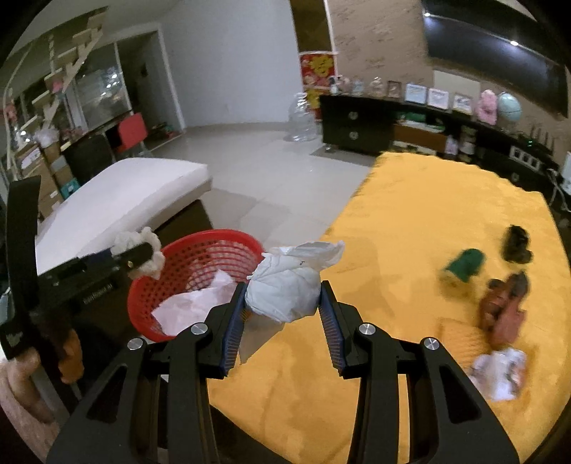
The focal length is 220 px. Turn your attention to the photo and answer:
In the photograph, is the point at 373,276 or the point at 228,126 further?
the point at 228,126

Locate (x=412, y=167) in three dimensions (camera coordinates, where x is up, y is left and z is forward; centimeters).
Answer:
(16.1, -30.5, 44.3)

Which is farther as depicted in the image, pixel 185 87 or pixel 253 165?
pixel 185 87

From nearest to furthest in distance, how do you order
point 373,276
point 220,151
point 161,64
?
point 373,276, point 220,151, point 161,64

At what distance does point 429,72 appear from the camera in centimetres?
97.8

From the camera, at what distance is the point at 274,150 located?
5.582ft

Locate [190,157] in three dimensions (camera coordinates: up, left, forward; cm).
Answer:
(79.2, 96.2, 202.4)

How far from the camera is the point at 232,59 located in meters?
1.844

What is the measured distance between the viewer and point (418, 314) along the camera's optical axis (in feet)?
0.655

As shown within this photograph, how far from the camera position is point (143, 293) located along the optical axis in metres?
0.274

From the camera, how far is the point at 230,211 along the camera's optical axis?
44.33 inches

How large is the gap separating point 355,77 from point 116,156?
2.532 metres

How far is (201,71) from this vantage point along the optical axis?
7.161 ft

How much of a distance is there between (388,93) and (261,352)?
146.9 centimetres

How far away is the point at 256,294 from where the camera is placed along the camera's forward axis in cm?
10.4

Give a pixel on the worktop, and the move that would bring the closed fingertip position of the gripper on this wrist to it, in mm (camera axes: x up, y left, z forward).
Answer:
(428, 221), offset (59, -235, 176)

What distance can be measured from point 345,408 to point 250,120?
270.0 centimetres

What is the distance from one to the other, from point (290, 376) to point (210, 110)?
3.209 metres
